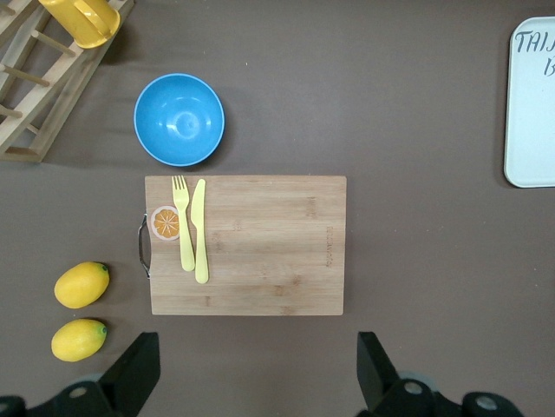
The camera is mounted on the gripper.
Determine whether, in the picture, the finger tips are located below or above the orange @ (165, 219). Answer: below
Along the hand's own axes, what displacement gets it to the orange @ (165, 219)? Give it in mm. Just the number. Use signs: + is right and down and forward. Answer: [-181, -16, +393]
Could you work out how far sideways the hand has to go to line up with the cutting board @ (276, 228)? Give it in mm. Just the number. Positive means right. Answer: +3
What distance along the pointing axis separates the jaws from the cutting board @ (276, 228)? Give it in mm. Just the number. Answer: 396
